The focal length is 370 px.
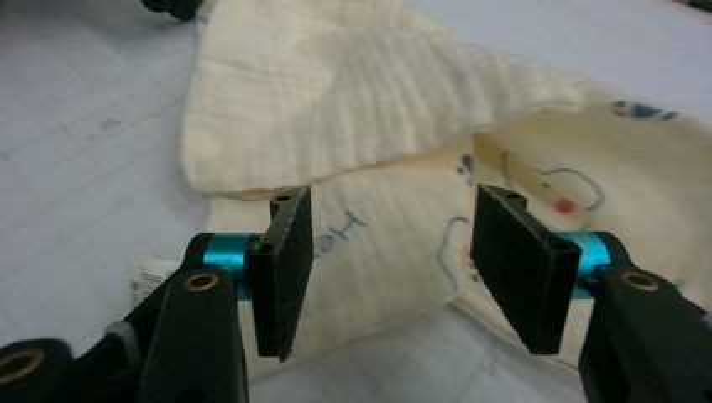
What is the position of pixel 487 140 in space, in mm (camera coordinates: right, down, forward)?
(58, -27, 160)

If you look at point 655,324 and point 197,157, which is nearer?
point 655,324

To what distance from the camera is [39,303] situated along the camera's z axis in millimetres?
121

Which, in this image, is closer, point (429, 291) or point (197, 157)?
point (429, 291)

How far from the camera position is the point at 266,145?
0.525 feet

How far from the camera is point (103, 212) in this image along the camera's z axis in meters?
0.14

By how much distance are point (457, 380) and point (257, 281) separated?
79mm

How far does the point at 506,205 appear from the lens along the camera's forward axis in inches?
3.32

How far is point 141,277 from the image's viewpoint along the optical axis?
12.8cm

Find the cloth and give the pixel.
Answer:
(395,109)

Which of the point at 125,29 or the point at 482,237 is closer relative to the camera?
the point at 482,237

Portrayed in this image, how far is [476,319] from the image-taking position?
12.6cm

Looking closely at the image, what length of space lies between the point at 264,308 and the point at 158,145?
12.7cm

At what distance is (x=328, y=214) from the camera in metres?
0.13

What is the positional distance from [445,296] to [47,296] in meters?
0.14

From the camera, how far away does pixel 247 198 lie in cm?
14.3

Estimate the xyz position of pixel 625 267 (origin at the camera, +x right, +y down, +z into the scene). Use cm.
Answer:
(5.2, 1.3, 7.0)

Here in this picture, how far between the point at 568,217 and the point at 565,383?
5.7cm
